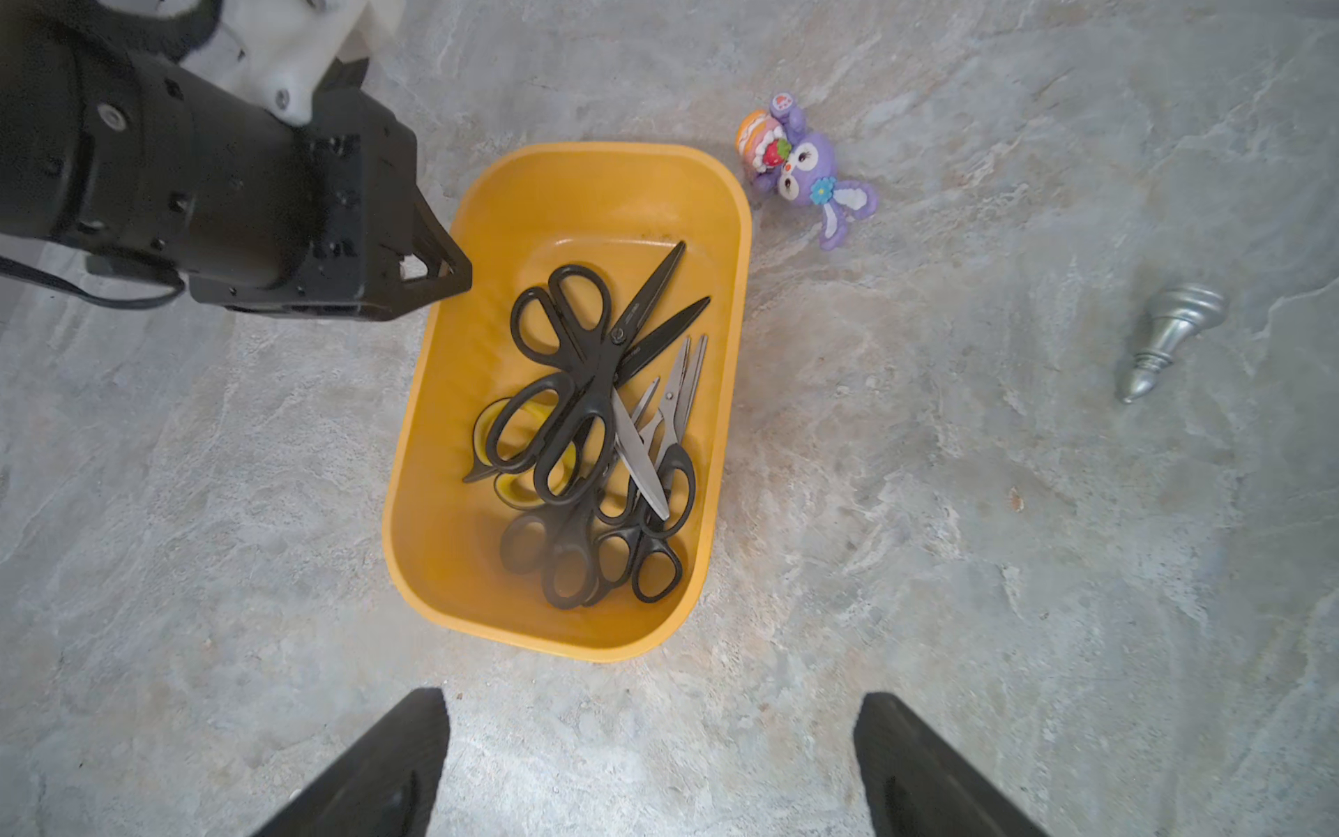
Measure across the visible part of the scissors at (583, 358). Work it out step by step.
Real size ≈ 14.4 cm
Edges: (575, 501), (589, 270)
Size in the image = √((589 − 575)² + (501 − 270)²) = 231 px
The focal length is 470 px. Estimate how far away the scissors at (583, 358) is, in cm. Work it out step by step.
Distance from the camera = focal length × real size / size in the image = 470 × 14.4 / 231 = 29.3 cm
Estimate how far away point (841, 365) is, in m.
0.282
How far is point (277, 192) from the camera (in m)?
0.163
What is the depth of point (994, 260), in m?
0.278
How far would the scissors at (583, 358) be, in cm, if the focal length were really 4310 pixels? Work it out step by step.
Distance from the camera = focal length × real size / size in the image = 4310 × 14.4 / 231 = 268.7 cm
